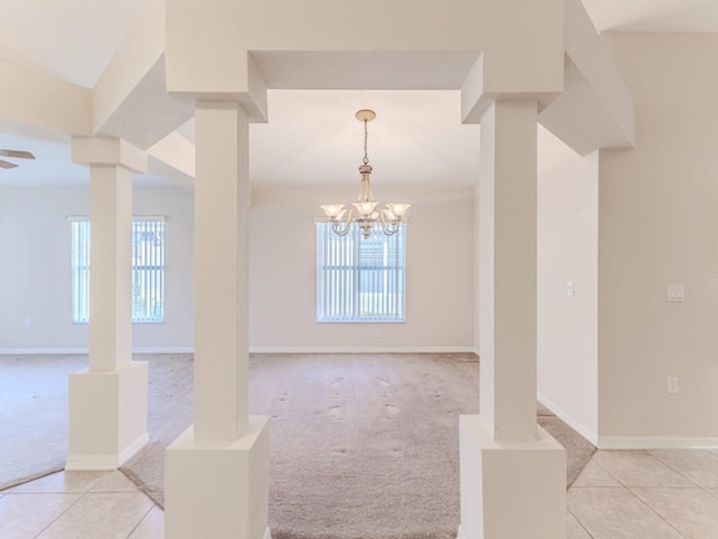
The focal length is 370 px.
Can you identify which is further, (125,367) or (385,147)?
(385,147)

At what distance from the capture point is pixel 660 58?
277 centimetres

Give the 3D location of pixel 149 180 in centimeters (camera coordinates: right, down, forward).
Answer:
(-320, -136, 568)

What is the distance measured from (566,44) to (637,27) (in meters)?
1.73

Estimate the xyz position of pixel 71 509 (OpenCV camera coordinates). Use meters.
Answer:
(-1.66, 1.39, 2.14)

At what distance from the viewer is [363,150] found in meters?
4.60

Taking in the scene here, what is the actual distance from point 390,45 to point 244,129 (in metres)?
0.73

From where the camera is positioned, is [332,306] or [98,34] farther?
[332,306]

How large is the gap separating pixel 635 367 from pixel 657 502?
0.98 meters

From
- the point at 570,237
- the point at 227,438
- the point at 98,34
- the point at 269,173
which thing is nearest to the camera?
the point at 227,438

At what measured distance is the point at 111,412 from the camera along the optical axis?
262cm

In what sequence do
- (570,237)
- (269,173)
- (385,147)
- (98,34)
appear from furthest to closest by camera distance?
(269,173)
(385,147)
(570,237)
(98,34)

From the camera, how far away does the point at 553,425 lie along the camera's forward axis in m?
3.18

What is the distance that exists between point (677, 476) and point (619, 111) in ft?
7.96

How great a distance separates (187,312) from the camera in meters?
6.05

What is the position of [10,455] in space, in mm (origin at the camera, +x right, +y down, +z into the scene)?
(-2568, 1373, 2757)

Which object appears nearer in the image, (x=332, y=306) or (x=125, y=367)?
(x=125, y=367)

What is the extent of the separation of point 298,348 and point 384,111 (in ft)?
12.8

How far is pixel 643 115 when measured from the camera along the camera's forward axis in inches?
109

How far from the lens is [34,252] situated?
6064mm

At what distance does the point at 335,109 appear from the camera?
353 cm

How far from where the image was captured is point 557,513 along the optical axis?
58.8 inches

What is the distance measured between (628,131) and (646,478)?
236 centimetres
